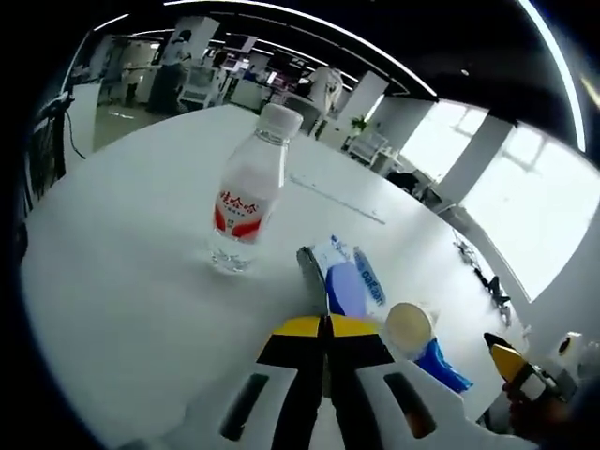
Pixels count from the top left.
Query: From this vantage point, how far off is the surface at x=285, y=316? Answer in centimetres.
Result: 20.4
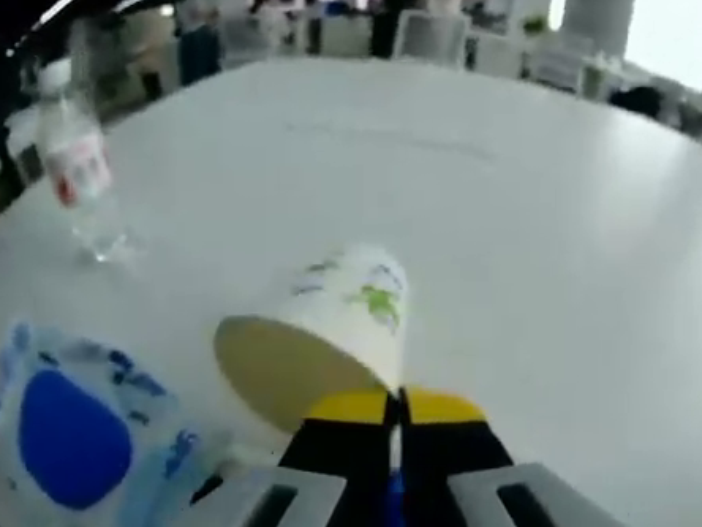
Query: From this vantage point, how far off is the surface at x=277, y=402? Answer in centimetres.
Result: 12.1
